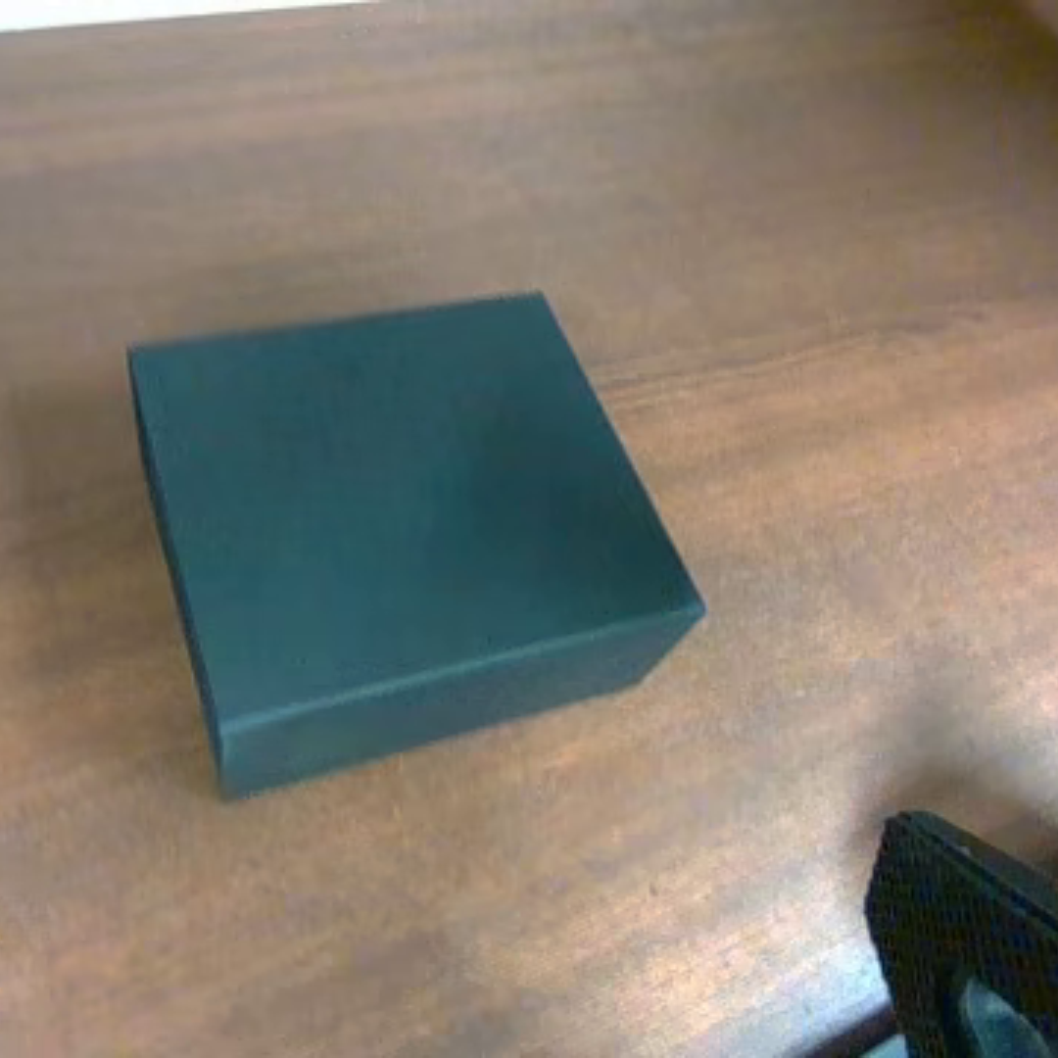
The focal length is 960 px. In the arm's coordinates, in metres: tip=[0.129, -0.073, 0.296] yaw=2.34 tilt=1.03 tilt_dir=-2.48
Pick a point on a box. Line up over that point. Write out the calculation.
Box: at (430, 574)
Spot straight below the gripper: below the picture
Offset right in the picture: about 0.041 m
Offset up in the picture: about 0.166 m
Picture right, in the arm's axes = (cos(yaw), sin(yaw)) = (cos(2.34), sin(2.34)) = (-0.696, 0.718)
Picture up, in the arm's axes = (-sin(yaw), cos(yaw)) = (-0.718, -0.696)
Move = offset right * picture right + offset up * picture up = 0.041 * (-0.696, 0.718) + 0.166 * (-0.718, -0.696) = (-0.148, -0.086) m
New position = tip + move = (0.129, -0.073) + (-0.148, -0.086) = (-0.019, -0.159) m
Length of the move = sqrt((-0.148)^2 + (-0.086)^2) = 0.171 m
Lined up to begin with (within 0.02 m)? 0.171 >= 0.02, so no
